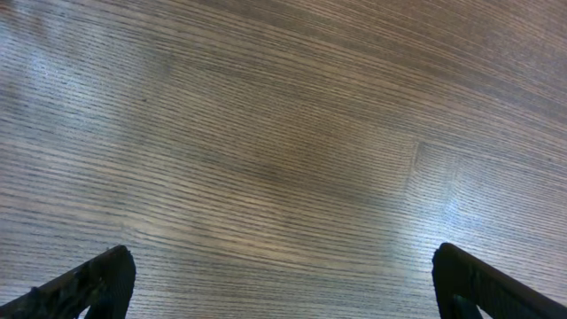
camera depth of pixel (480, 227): 213 mm
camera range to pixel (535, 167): 226 mm
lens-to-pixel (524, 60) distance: 224 mm
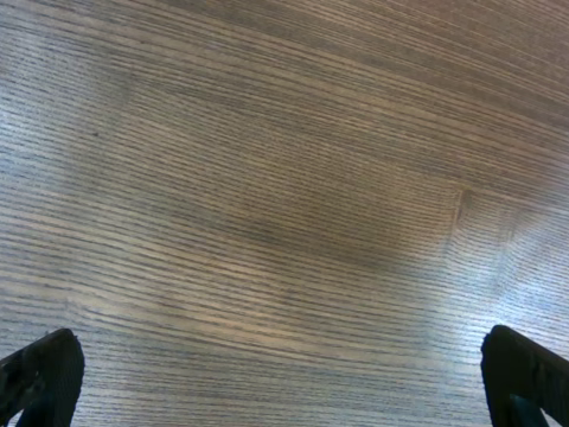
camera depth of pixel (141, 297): 161 mm
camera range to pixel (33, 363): 73 mm
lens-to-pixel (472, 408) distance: 201 mm
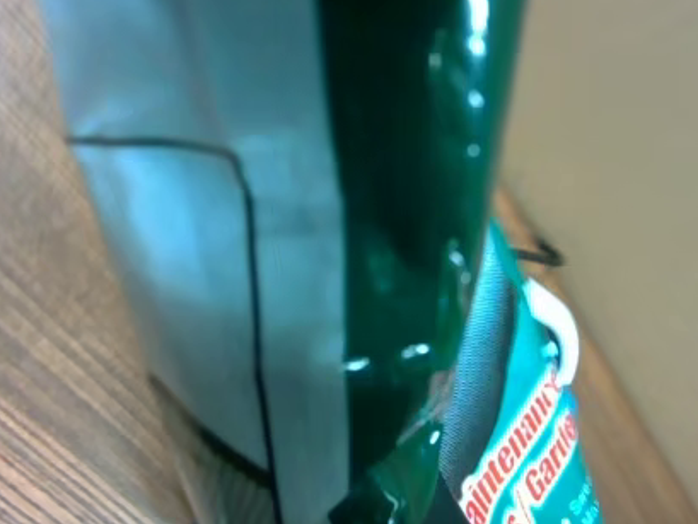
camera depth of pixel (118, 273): 191 mm
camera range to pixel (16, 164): 177 mm
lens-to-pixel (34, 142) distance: 181 mm
